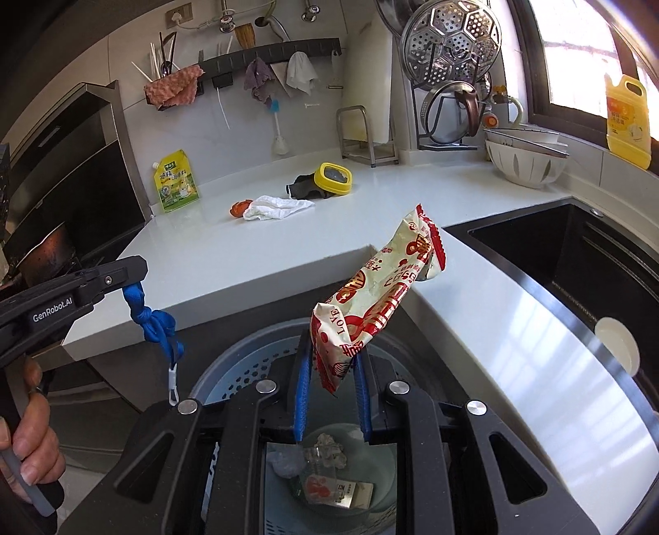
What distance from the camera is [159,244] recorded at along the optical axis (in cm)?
43.1

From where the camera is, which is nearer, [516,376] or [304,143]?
[516,376]

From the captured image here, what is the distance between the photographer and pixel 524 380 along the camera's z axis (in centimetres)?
11.9

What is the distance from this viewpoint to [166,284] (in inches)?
11.35

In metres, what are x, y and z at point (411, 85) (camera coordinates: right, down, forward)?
(0.197, -0.478, 0.459)

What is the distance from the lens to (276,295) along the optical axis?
0.28 m

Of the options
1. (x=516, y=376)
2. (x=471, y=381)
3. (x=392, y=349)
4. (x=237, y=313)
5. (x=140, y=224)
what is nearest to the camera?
(x=516, y=376)

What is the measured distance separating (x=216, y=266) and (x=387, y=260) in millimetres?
238

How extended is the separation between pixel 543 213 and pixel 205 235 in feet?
1.94

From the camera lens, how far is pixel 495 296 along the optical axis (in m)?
0.18

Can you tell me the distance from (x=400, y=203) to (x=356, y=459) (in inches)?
16.67

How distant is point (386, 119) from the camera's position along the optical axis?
48.7cm

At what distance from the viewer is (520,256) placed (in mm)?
337

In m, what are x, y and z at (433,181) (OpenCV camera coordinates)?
(0.207, -0.202, 0.457)

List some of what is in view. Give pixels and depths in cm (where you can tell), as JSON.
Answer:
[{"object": "black sink", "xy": [577, 268]}, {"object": "red-and-cream snack wrapper", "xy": [382, 296], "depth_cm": 12.5}, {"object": "knotted blue strap", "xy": [154, 324], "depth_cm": 15.1}]

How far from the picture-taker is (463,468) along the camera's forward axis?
5.2cm

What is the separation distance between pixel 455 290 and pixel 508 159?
0.40 meters

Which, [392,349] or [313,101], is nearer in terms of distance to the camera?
[392,349]
